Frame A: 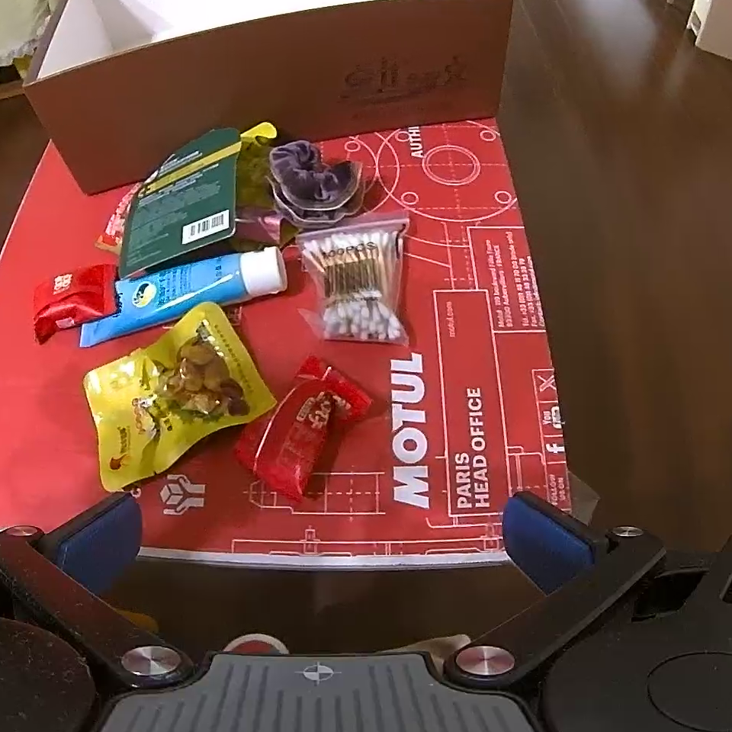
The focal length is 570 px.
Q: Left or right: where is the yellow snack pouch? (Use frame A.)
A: left
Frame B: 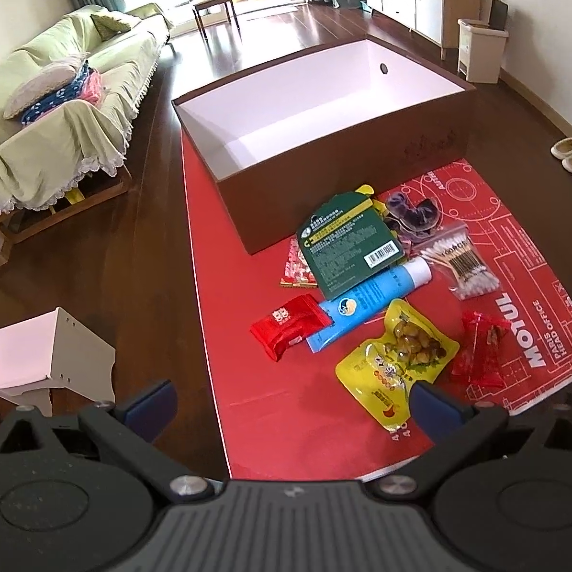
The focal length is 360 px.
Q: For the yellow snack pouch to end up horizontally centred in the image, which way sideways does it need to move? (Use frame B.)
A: left
